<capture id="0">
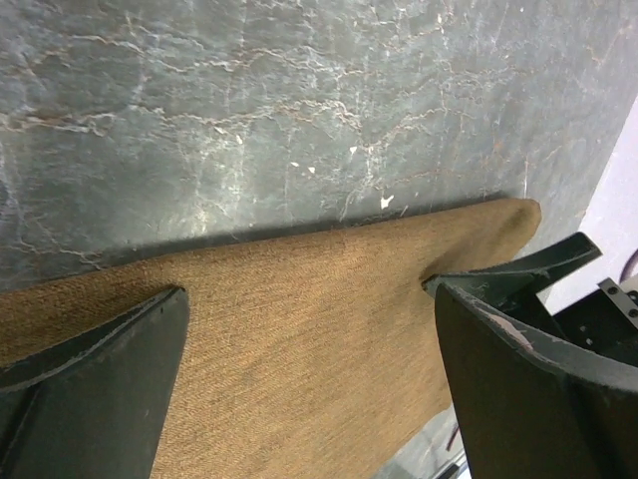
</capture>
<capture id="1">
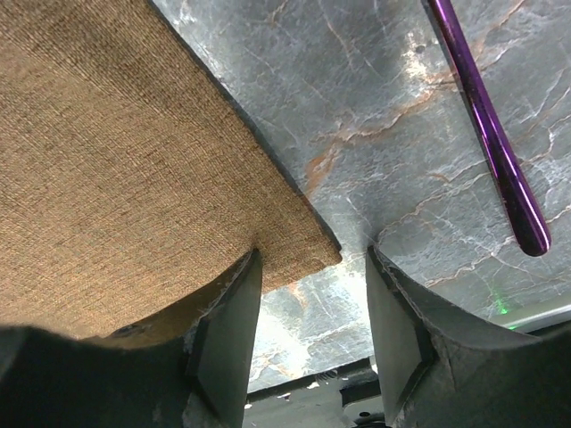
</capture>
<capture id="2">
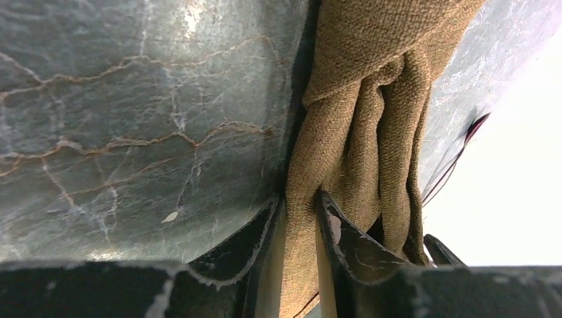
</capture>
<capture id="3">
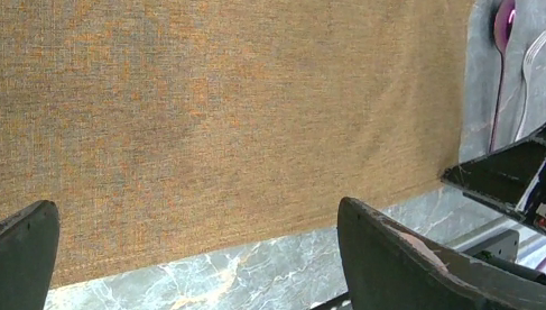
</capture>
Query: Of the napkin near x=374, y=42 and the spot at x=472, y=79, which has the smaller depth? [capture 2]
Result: napkin near x=374, y=42
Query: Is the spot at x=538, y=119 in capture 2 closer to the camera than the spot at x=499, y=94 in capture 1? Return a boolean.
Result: false
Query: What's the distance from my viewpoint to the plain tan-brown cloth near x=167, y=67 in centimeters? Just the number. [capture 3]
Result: 26.4
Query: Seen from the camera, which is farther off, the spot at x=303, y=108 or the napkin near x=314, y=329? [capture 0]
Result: napkin near x=314, y=329
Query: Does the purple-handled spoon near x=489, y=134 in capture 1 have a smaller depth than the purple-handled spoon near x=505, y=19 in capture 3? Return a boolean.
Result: true
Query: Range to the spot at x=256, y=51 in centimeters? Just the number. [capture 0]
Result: 13.9
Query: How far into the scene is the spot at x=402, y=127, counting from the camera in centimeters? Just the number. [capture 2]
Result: 13.1
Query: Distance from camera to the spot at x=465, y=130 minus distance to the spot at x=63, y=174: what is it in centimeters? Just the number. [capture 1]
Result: -2.0
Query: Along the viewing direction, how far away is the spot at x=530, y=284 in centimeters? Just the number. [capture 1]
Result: 15.6
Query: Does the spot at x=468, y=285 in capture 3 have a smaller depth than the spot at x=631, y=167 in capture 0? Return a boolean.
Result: true
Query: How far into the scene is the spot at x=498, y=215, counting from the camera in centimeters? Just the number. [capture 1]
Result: 13.5
